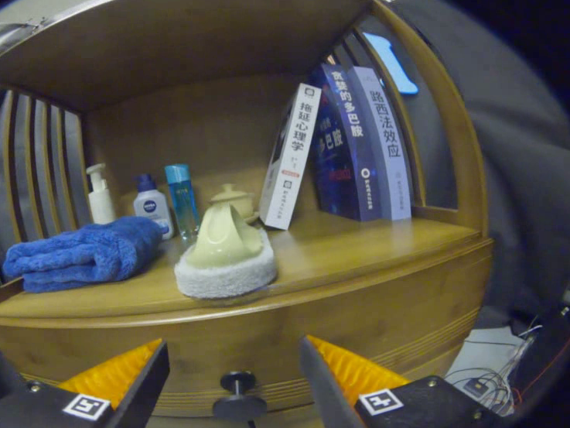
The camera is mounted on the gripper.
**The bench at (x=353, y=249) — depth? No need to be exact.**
approx. 22 centimeters

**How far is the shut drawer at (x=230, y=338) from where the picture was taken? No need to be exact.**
approx. 14 centimeters

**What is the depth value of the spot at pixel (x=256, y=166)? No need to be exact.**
approx. 52 centimeters

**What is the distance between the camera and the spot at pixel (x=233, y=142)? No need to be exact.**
approx. 51 centimeters

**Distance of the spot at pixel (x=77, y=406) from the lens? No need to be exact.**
approx. 4 centimeters

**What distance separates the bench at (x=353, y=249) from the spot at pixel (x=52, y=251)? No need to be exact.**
approx. 30 centimeters

